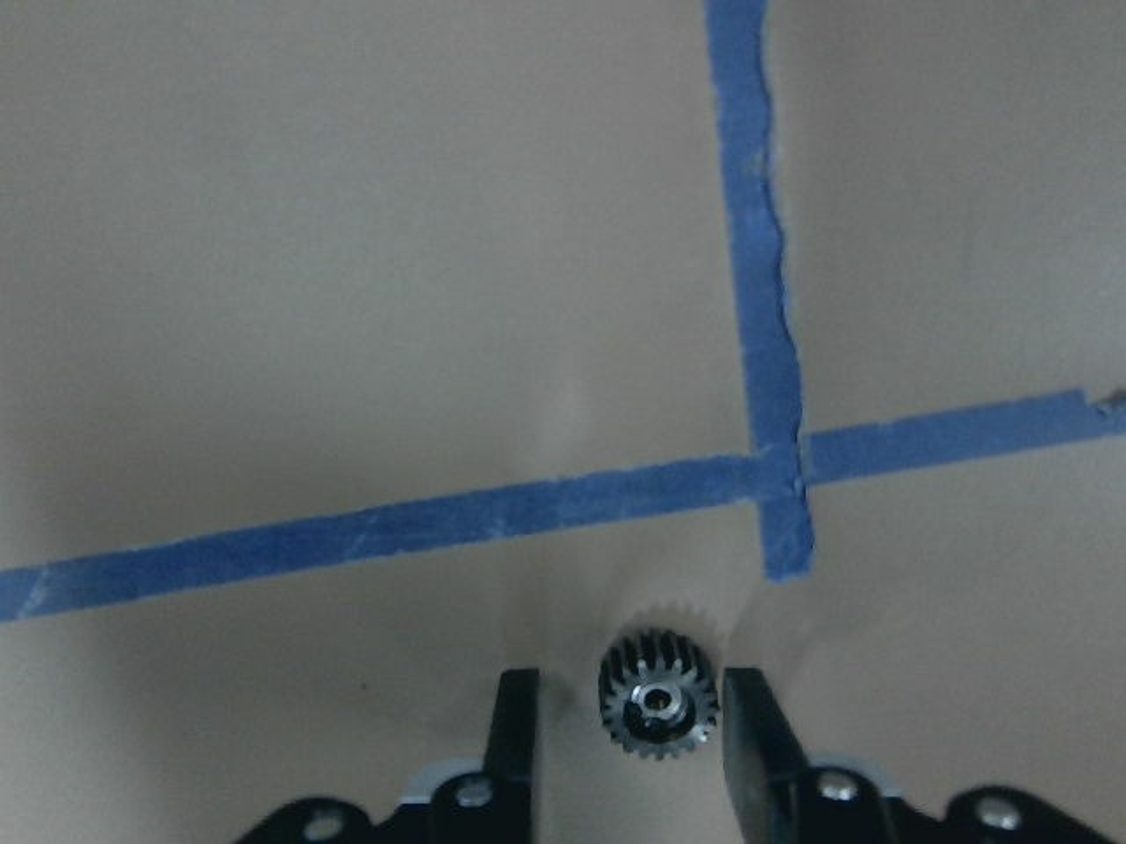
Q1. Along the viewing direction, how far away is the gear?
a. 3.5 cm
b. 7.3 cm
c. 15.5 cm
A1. c

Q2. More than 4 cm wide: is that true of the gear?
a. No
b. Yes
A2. a

